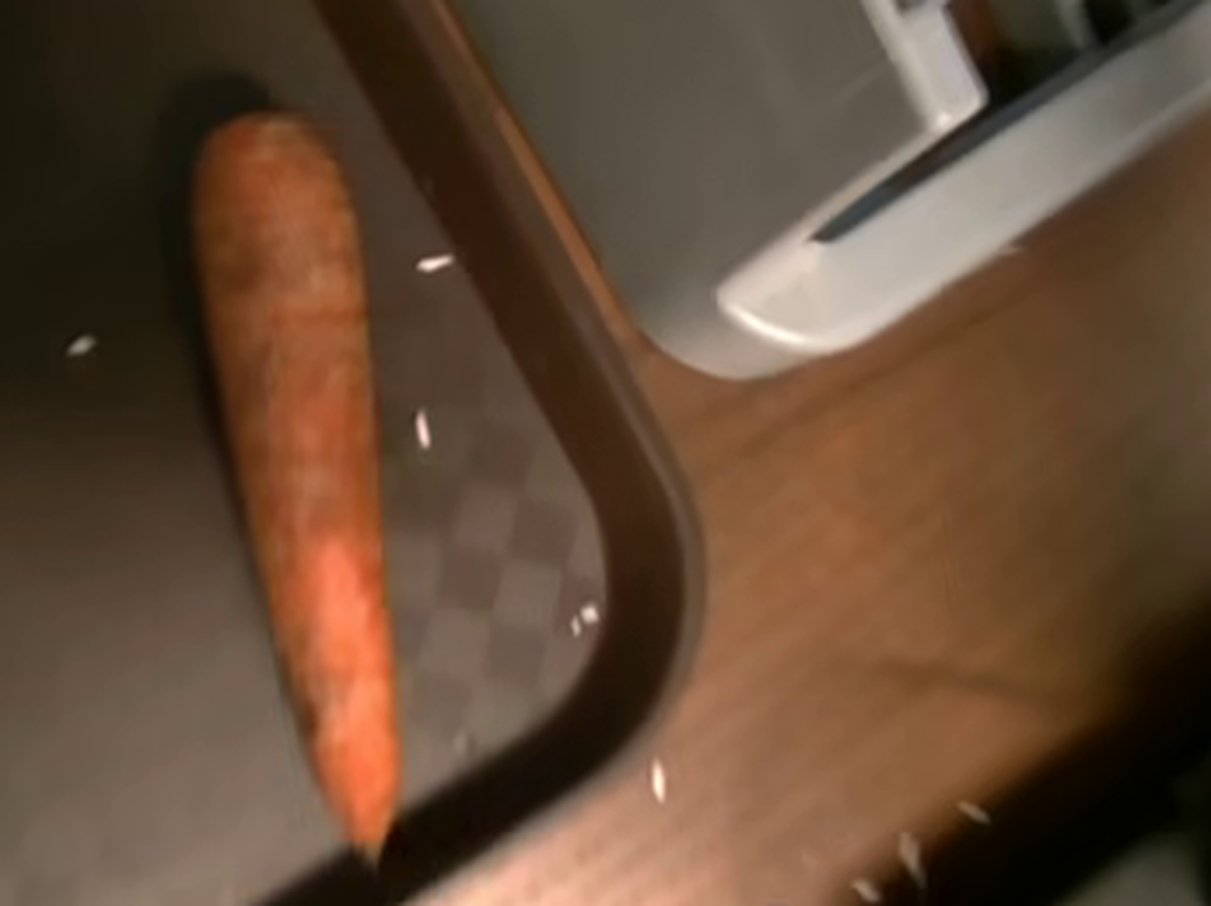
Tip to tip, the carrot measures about 12.8 centimetres.
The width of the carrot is 2.3 centimetres.
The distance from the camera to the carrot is 18.2 centimetres.
